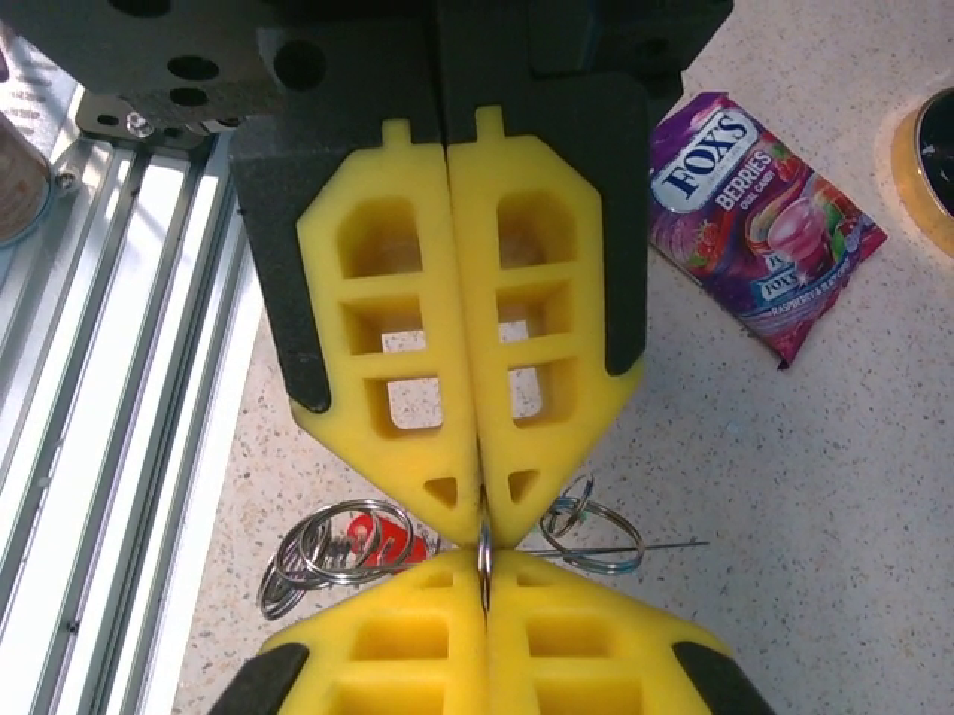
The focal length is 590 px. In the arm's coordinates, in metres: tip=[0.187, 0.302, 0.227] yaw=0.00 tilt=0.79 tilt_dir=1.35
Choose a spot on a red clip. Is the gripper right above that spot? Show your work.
Red clip: pixel (376, 529)
Going straight down, the gripper lands at: (397, 559)
Error right in the picture ~ -0.011 m
Error up in the picture ~ 0.015 m
Picture right, in the arm's axes = (cos(yaw), sin(yaw)) = (cos(0.00), sin(0.00)) = (1.000, 0.000)
Picture up, in the arm's axes = (-sin(yaw), cos(yaw)) = (0.000, 1.000)
Move = error right * picture right + error up * picture up = -0.011 * (1.000, 0.000) + 0.015 * (0.000, 1.000) = (-0.011, 0.015) m
Target = tip + move = (0.187, 0.302) + (-0.011, 0.015) = (0.176, 0.317) m
Length of the move = sqrt((-0.011)**2 + 0.015**2) = 0.019 m
Lined up (within 0.02 m)? 0.019 < 0.02, so yes
